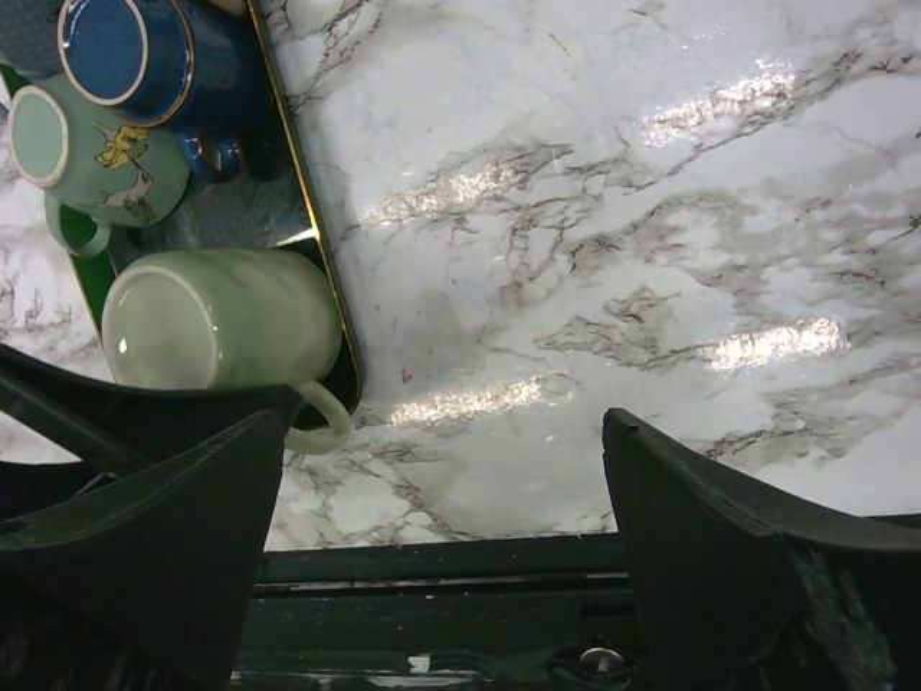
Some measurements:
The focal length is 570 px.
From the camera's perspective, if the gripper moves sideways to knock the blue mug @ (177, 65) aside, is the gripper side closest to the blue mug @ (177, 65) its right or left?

left

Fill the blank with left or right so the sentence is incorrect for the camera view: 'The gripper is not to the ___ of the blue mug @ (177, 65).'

right

